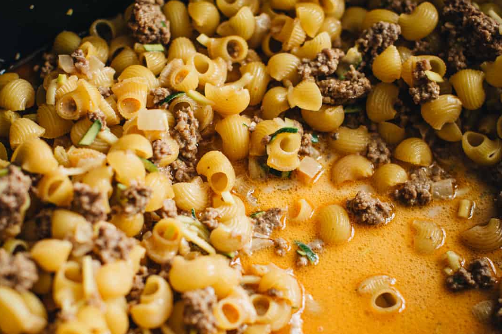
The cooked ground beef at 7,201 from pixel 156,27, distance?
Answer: approx. 11.4 cm
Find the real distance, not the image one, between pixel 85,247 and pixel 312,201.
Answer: approx. 11.2 cm
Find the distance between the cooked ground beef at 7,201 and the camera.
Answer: approx. 40.1 cm
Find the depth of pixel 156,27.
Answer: approx. 47.2 cm
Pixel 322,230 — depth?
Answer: approx. 45.7 cm
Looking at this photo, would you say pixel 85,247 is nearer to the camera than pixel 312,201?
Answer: yes
